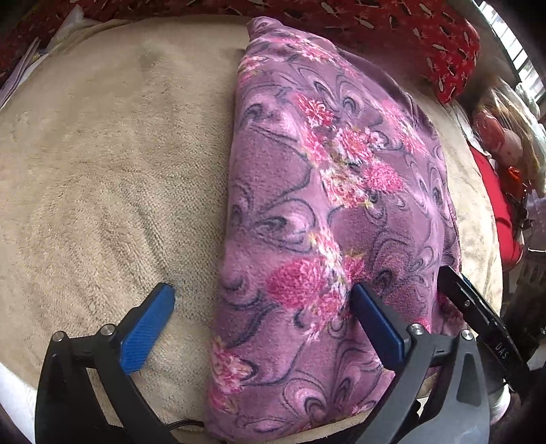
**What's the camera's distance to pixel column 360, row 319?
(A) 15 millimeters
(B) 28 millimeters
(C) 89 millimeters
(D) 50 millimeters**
C

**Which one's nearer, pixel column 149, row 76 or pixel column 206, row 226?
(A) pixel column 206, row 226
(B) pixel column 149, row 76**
A

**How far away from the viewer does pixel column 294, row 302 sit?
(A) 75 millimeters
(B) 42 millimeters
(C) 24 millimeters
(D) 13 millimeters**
A

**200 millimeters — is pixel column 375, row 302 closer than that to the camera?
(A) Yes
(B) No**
A

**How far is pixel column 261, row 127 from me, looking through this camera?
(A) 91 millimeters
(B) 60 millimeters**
A

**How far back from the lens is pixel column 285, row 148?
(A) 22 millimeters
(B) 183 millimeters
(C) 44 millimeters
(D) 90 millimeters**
D

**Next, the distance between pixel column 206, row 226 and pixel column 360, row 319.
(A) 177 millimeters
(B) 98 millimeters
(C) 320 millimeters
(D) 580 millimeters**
B

